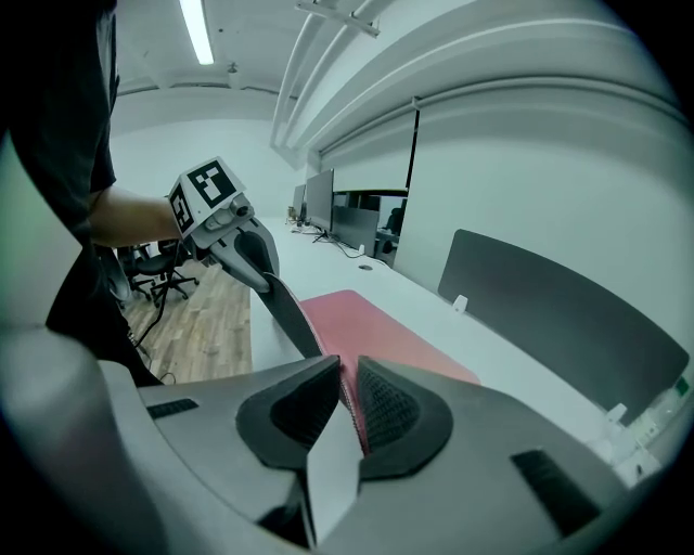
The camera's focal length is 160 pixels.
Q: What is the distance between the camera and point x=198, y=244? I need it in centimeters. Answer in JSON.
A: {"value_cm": 16.0}
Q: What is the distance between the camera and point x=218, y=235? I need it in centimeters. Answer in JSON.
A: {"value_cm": 18.2}
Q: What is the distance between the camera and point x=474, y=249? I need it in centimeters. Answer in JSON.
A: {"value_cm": 41.3}
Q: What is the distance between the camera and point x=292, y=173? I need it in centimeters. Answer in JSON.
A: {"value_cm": 269.5}
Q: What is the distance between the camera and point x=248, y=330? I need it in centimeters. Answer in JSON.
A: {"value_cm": 129.1}
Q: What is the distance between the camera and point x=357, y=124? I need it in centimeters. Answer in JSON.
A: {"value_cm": 116.3}
